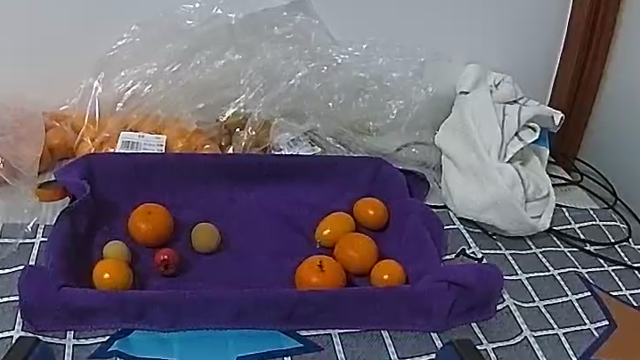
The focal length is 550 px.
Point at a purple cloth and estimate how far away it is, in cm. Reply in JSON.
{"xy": [265, 203], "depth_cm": 57.1}
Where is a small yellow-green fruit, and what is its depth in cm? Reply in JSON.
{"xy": [206, 236], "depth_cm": 49.6}
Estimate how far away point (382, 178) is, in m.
0.580
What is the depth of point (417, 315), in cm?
43.4
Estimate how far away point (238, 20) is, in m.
0.642
